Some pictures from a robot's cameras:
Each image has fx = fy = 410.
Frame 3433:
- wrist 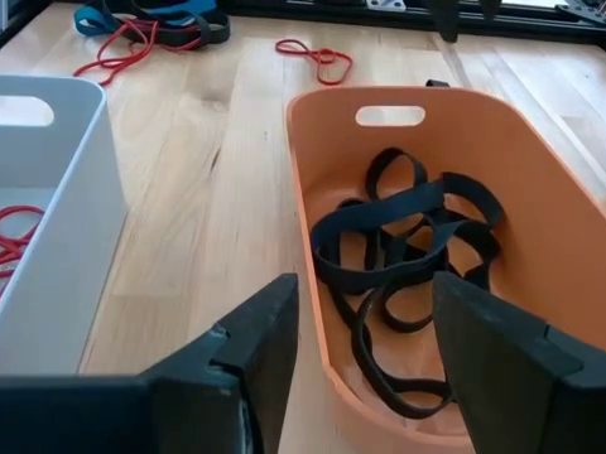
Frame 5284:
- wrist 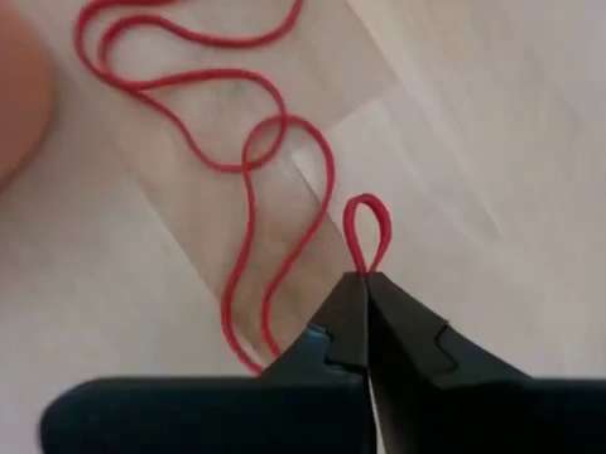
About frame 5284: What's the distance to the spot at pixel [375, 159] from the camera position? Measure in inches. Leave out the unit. 5.6
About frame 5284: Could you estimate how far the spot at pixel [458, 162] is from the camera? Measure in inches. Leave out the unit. 5.6
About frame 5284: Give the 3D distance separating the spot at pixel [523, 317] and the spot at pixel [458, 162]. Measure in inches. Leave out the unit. 2.4
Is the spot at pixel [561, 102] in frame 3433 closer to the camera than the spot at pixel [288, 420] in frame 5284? No
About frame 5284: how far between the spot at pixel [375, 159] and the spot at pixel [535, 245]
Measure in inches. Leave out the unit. 2.6
